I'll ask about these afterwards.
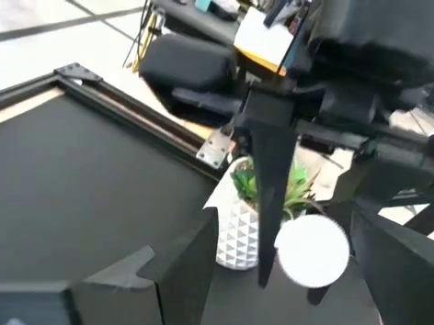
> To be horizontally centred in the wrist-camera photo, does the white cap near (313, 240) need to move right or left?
left
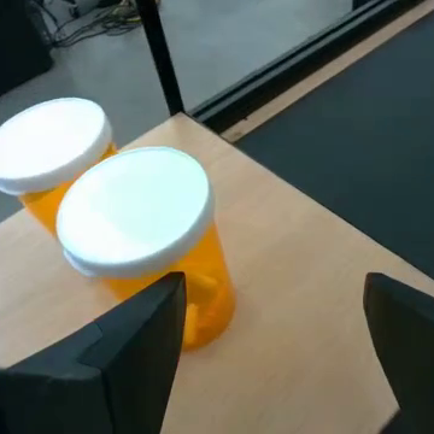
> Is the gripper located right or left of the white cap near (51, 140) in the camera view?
right
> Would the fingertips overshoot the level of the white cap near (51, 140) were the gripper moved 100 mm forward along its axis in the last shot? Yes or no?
yes
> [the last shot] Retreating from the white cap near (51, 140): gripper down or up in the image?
down
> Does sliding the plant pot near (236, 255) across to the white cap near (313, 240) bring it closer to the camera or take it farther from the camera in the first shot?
closer
